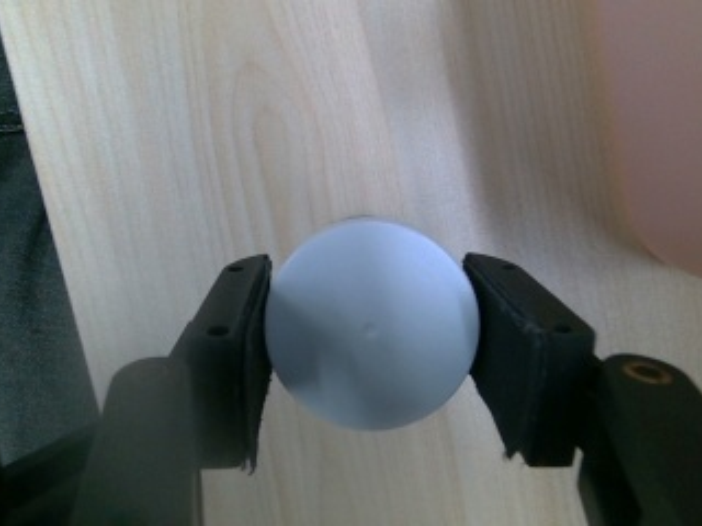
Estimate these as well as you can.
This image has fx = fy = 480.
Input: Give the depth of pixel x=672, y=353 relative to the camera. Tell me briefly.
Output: About 145 mm.
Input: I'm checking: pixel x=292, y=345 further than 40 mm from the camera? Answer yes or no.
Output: Yes
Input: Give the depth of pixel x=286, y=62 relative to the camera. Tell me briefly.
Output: Around 135 mm.
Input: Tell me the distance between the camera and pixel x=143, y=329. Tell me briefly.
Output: Somewhere near 145 mm.
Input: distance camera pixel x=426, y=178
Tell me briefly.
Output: 139 mm from the camera.
